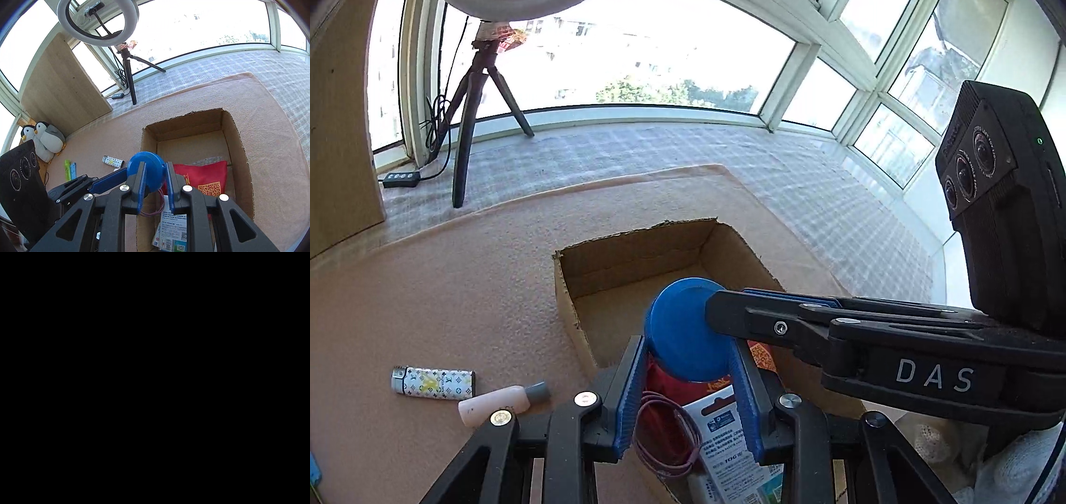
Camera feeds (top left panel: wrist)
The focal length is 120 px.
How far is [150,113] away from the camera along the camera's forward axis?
0.352 m

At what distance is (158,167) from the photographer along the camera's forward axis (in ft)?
0.403

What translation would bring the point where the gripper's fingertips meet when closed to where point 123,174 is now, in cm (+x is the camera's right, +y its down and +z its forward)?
(-4.2, 1.5, 1.5)

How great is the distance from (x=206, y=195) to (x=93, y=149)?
16.20 inches

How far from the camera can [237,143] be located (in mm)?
161

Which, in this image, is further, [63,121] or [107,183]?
[63,121]

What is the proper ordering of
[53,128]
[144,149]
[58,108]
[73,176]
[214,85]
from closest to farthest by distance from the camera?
[144,149] → [214,85] → [73,176] → [58,108] → [53,128]

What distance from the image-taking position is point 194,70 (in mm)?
387

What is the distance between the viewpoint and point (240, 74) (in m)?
0.286

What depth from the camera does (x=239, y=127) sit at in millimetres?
220

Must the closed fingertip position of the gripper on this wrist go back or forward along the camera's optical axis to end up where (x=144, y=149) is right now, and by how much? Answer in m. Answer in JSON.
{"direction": "forward", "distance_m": 0.099}

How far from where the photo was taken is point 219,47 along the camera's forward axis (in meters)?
0.381

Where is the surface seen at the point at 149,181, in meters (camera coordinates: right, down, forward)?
(-0.007, 0.052, 0.125)

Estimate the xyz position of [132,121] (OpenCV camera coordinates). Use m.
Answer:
(-0.073, -0.040, 0.369)

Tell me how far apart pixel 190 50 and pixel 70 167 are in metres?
0.721

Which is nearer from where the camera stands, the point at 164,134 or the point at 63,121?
the point at 164,134

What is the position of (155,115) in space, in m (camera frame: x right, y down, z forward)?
(0.000, -0.054, 0.340)

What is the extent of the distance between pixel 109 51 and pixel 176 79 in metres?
0.295

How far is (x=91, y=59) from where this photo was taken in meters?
0.401

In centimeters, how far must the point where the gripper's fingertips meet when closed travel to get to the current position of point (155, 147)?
14.2

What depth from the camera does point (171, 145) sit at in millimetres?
266

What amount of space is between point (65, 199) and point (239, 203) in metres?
0.256

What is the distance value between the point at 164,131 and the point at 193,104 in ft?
0.401

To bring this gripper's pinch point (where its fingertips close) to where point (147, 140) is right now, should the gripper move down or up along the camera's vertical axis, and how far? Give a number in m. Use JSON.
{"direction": "up", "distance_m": 0.025}

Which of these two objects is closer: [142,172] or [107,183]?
[142,172]

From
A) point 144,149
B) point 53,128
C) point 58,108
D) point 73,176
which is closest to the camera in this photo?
point 144,149

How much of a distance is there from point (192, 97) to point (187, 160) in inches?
7.17
